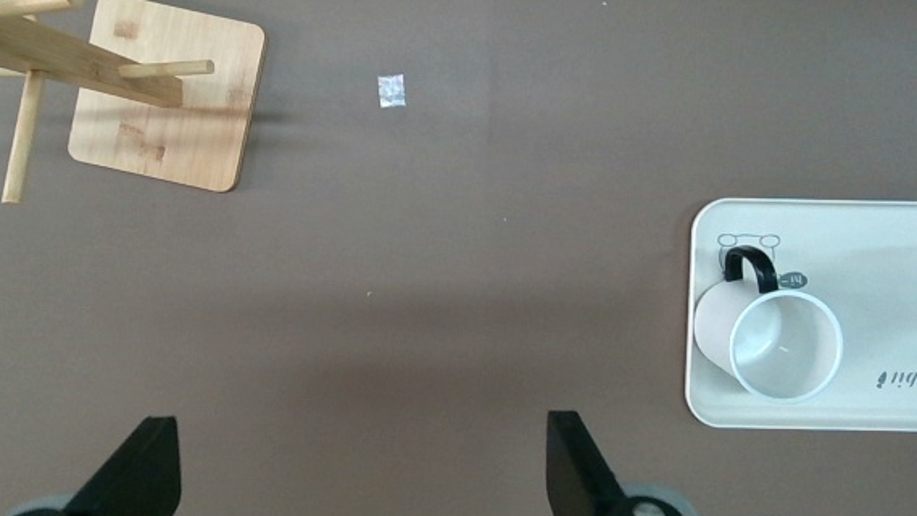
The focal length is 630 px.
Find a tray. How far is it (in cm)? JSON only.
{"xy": [843, 250], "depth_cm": 59.1}
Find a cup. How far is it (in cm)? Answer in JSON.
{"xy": [772, 337], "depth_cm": 57.3}
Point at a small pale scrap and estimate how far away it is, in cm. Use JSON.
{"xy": [392, 84], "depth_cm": 58.7}
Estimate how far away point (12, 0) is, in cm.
26.8
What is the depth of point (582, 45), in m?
0.586
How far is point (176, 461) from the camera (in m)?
0.152
